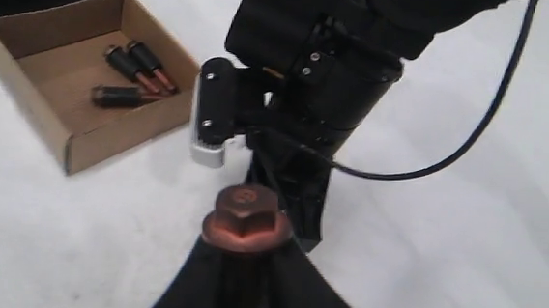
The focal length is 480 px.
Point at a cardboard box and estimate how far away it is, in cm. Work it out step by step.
Location: (125, 128)
Endpoints: (17, 104), (170, 35)
Apparent size = √((170 − 17)² + (104 − 35)²) = 168 px
True size ≈ 16.3 cm
Depth = focal length × true size ÷ apparent size = 480 × 16.3 ÷ 168 = 46.6 cm
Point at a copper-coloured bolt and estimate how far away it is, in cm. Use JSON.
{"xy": [246, 214], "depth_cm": 10.1}
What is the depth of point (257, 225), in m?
0.103
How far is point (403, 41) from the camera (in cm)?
26.0
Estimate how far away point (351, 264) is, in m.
0.437
